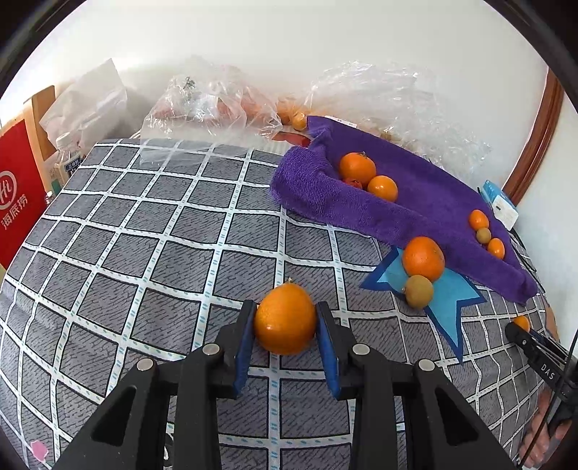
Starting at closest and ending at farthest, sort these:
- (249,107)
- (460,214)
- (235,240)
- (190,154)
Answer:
(235,240), (190,154), (249,107), (460,214)

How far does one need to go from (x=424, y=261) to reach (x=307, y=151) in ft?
0.424

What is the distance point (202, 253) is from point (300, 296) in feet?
0.241

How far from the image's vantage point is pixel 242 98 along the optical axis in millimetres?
248

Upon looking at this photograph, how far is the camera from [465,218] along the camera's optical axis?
270 mm

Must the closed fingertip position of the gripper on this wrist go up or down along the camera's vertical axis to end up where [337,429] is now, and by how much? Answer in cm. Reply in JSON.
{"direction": "down", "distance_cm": 5.6}

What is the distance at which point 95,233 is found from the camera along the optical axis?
128 millimetres

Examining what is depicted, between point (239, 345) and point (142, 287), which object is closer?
point (239, 345)

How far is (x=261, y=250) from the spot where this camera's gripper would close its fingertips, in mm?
43

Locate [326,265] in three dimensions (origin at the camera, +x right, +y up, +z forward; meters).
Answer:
(0.029, -0.010, 0.157)

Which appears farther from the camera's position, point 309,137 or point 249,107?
point 309,137

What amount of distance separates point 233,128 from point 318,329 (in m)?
0.240

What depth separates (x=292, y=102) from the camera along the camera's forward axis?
32.4 centimetres

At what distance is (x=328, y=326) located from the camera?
93mm

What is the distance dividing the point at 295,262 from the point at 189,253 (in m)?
0.073

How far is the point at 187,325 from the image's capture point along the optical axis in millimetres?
109

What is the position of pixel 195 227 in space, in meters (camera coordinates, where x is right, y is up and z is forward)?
(-0.066, 0.017, 0.154)

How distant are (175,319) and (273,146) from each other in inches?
9.73

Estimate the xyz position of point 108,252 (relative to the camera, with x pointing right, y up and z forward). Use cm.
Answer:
(-12.6, -0.1, 12.2)

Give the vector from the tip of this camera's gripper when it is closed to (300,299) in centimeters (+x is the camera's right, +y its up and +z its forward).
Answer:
(0.7, 1.1, -2.3)

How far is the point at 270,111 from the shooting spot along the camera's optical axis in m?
0.223

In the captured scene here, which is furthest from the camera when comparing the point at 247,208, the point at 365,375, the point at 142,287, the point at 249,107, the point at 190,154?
the point at 249,107

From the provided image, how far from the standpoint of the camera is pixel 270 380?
9.8 centimetres

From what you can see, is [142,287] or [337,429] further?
[142,287]

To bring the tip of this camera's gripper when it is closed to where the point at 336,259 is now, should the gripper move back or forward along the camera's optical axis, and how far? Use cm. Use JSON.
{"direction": "forward", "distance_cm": 3.2}

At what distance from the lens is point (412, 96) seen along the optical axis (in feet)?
1.026

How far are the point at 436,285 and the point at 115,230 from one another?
0.276 meters
